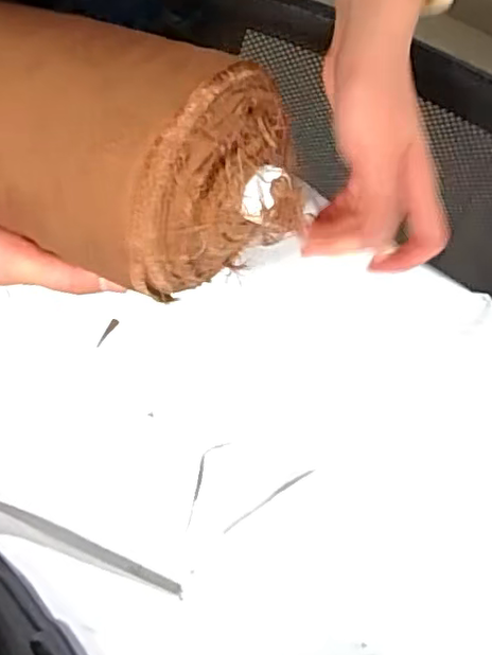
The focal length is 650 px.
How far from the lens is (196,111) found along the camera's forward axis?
290mm

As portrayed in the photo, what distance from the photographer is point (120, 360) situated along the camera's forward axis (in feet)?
1.846

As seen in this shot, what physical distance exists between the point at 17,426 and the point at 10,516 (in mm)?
70

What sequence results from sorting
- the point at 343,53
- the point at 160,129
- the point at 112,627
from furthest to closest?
the point at 112,627 > the point at 343,53 > the point at 160,129

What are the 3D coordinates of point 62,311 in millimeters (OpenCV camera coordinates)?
(-161, -16, 568)

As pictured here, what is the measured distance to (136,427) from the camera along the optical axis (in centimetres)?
56.4

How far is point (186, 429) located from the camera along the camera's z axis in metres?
0.568

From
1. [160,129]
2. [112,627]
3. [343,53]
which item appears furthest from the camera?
[112,627]

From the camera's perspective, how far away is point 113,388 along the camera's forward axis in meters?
0.562

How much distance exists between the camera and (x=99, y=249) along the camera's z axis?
0.320 meters

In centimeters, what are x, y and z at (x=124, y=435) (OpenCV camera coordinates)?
(-10.2, 8.7, 56.3)

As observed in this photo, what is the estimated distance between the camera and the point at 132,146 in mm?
287

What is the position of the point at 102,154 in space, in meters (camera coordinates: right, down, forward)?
(-0.066, -0.080, 0.291)

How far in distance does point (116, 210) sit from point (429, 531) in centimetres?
40.3

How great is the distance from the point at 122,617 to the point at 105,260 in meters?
0.348

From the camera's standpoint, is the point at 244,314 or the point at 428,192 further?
the point at 244,314

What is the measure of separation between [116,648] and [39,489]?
0.449 ft

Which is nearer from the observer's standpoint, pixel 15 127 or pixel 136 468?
pixel 15 127

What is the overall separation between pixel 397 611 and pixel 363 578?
0.118ft

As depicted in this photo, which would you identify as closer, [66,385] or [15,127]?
[15,127]

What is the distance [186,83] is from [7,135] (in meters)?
0.094

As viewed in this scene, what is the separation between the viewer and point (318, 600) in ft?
1.852

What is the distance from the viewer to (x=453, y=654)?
56.3cm
